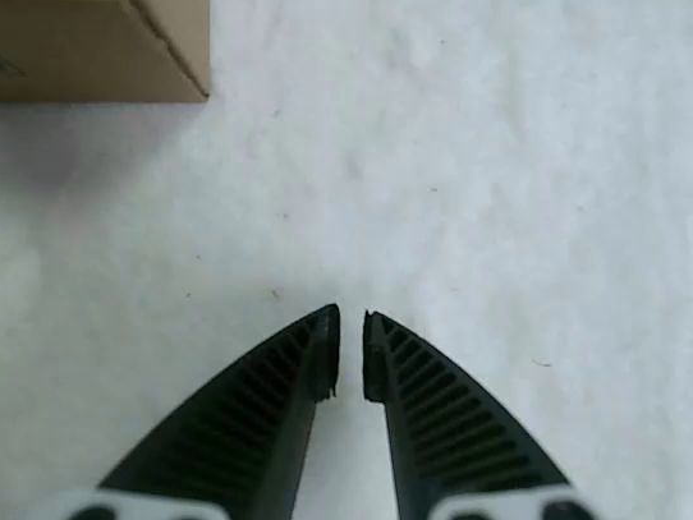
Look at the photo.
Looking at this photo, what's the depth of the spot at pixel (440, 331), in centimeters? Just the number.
14.2
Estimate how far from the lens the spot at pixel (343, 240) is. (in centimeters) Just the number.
14.5
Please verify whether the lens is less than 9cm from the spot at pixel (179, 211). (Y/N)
N
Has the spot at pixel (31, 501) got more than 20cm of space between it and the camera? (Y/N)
N
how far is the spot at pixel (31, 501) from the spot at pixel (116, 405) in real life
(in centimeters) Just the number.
3.1
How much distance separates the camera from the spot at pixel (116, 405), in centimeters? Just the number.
14.6
